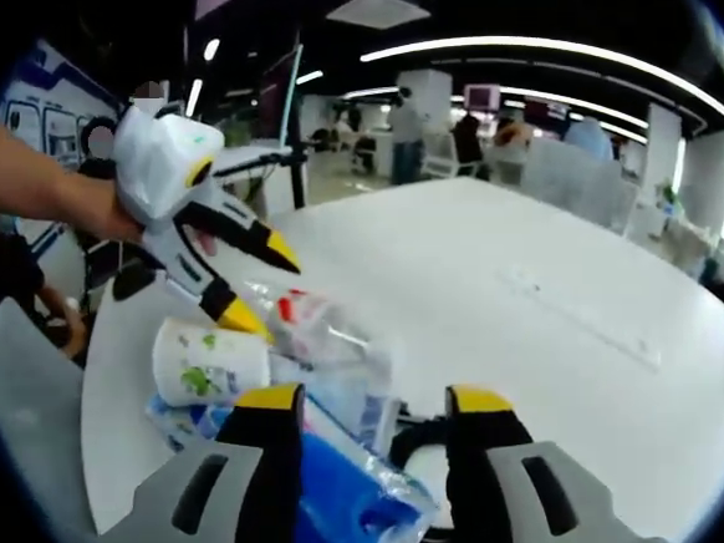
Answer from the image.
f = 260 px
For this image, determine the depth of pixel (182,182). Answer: 13.2 cm
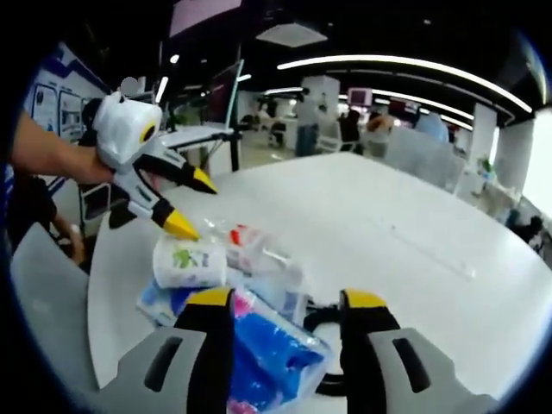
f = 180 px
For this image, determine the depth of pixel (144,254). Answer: 25.2 cm
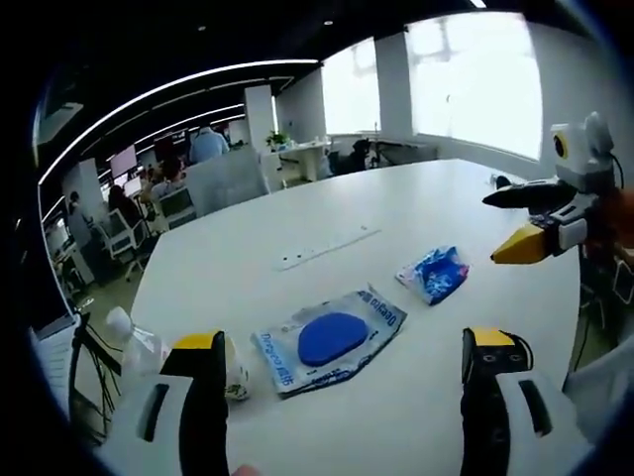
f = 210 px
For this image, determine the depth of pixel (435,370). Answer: 22.8 cm
